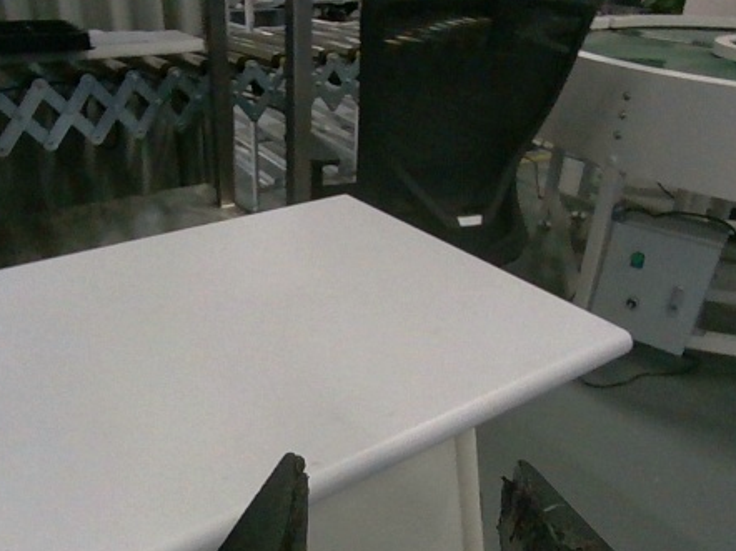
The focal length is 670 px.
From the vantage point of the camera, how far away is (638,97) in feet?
5.30

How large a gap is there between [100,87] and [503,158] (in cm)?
100.3

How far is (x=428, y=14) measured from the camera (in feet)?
4.12

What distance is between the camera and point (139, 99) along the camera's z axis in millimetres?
1783

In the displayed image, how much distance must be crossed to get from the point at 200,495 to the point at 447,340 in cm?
29.4

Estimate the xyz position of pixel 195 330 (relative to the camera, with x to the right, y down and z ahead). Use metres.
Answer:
(-0.171, 0.055, 0.651)

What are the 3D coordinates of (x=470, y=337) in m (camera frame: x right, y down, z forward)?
(0.099, 0.061, 0.655)

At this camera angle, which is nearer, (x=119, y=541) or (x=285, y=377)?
(x=119, y=541)

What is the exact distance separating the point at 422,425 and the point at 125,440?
231mm

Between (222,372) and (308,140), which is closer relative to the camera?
(222,372)

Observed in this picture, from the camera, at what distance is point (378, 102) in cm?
135.0

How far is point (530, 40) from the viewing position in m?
1.35

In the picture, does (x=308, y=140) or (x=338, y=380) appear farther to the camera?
(x=308, y=140)

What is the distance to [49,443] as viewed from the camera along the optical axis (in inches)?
19.20

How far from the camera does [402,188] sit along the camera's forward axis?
145.8 centimetres

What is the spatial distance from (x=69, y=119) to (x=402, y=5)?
0.91 metres

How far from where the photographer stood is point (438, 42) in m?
1.30

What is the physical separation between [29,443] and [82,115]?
1384mm

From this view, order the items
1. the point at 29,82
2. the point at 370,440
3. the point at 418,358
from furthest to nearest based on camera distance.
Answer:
the point at 29,82
the point at 418,358
the point at 370,440

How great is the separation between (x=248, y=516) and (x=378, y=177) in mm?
1406

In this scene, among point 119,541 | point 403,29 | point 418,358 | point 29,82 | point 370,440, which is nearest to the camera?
point 119,541

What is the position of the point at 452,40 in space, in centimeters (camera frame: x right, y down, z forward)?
(15.4, -43.7, 130.3)

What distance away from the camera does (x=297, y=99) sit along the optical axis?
1290 mm
